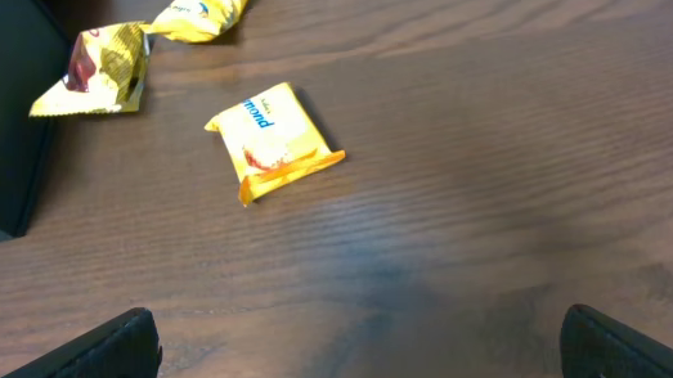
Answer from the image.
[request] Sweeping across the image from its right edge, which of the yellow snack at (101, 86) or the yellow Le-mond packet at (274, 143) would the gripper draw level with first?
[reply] the yellow Le-mond packet
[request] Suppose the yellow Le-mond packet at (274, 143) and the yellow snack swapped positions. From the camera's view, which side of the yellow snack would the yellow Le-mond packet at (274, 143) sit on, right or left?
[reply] left
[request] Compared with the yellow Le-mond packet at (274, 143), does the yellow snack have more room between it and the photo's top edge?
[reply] no
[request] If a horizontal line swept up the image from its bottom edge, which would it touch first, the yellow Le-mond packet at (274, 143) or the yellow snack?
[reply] the yellow Le-mond packet
